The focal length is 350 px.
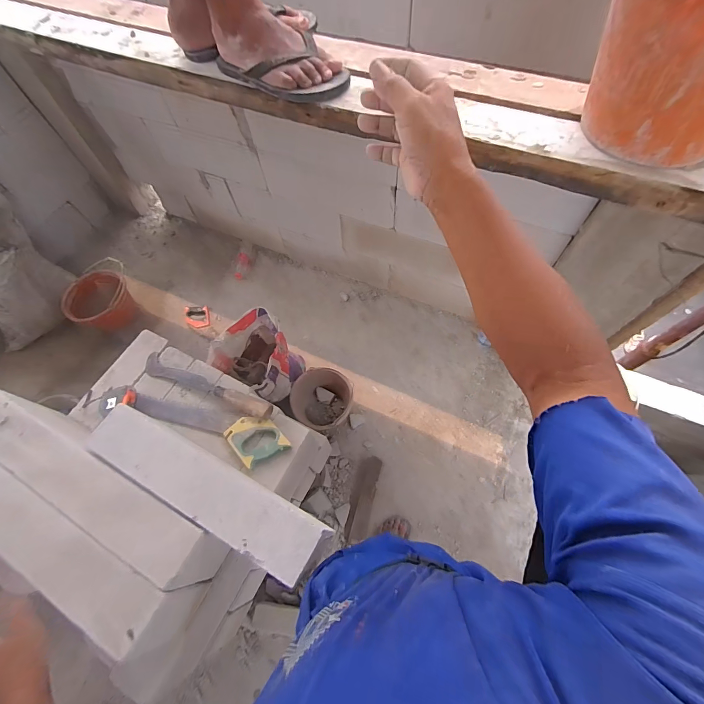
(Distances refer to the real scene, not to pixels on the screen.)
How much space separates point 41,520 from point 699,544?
806 millimetres

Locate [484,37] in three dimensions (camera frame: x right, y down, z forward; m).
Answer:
(0.298, -0.707, 0.781)

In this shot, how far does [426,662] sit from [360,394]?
1.357 meters

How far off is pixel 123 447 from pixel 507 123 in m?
0.905

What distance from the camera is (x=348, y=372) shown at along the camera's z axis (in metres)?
1.633

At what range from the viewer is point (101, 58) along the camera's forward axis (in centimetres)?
74.9

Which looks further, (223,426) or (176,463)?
(223,426)

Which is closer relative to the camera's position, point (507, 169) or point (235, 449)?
point (507, 169)

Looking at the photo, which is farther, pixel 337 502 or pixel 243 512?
pixel 337 502

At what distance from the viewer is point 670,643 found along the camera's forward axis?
0.159 metres

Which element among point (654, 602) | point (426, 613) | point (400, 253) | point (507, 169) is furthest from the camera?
point (400, 253)

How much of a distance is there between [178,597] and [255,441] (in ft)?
1.088

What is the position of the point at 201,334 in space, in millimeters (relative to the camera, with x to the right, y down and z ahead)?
(-757, -86, 1746)

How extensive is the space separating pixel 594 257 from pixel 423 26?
0.774 meters

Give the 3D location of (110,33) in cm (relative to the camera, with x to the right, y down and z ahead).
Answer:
(-53.3, -70.4, 76.7)

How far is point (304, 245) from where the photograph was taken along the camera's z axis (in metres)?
1.809

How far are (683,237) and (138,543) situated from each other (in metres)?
1.470

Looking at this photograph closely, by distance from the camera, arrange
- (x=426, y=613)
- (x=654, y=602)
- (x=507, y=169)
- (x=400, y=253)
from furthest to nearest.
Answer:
1. (x=400, y=253)
2. (x=507, y=169)
3. (x=426, y=613)
4. (x=654, y=602)

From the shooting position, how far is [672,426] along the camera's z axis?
5.058ft

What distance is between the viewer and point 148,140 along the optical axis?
1612 mm

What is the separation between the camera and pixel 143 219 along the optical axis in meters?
2.093

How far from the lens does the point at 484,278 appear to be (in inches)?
13.33

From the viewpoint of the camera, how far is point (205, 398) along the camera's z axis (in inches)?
36.26
